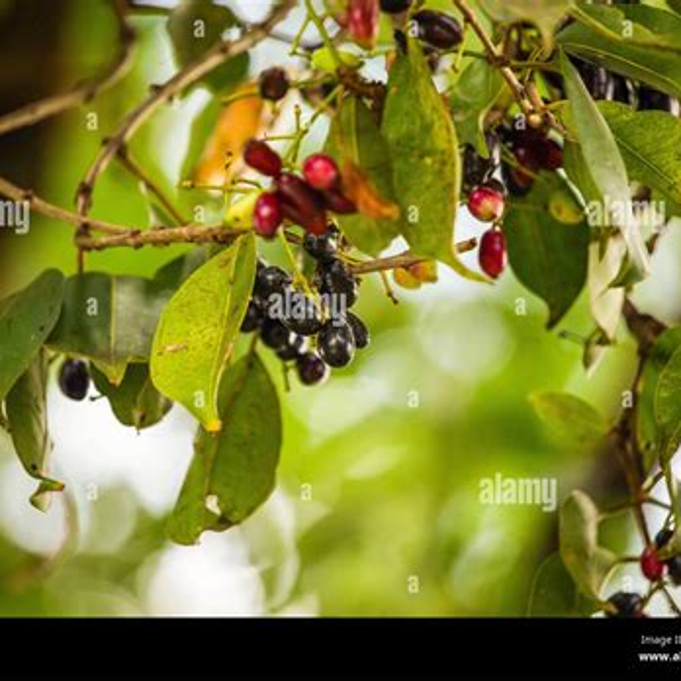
Taking depth into account, the dark purple fruit at (302, 204) and the cluster of berry at (306, 316) are 2 in apart.
The green leaf at (423, 159) lies at roughly 19 in from the camera.
